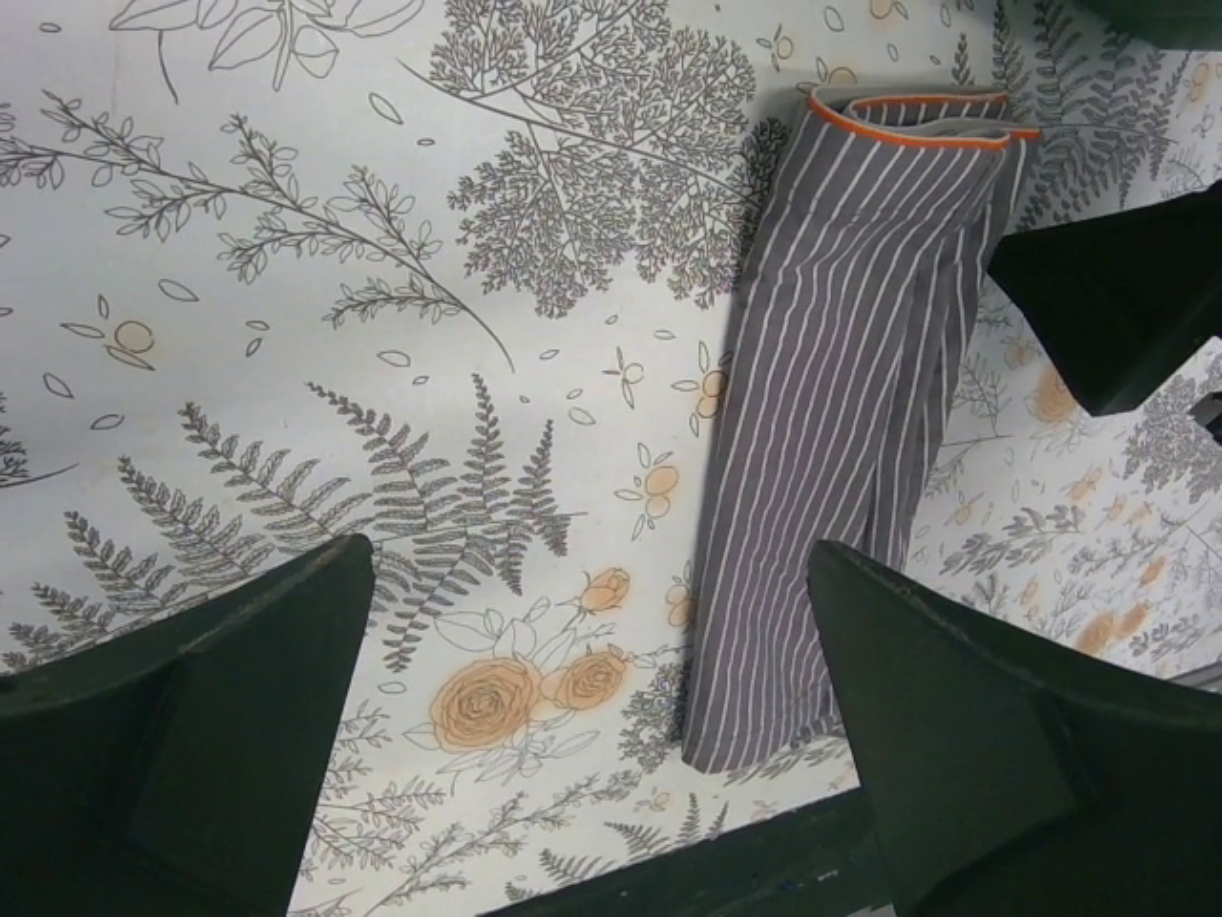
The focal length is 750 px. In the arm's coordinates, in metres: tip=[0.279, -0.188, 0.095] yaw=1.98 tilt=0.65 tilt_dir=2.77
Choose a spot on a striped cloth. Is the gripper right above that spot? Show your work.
Striped cloth: at (898, 182)
Where the gripper would land: (461, 426)
Offset right in the image ≈ 0.120 m
Offset up in the image ≈ 0.065 m
Image right, in the arm's axes = (cos(yaw), sin(yaw)) = (cos(1.98), sin(1.98)) = (-0.398, 0.917)
Image up, in the arm's axes = (-sin(yaw), cos(yaw)) = (-0.917, -0.398)
Move = offset right × image right + offset up × image up = 0.120 × (-0.398, 0.917) + 0.065 × (-0.917, -0.398) = (-0.107, 0.084) m
Goal = tip + move = (0.279, -0.188) + (-0.107, 0.084) = (0.172, -0.104) m
Distance to move = √((-0.107)² + 0.084²) = 0.136 m
Lined up (within 0.02 m)? 0.136 ≥ 0.02, so no
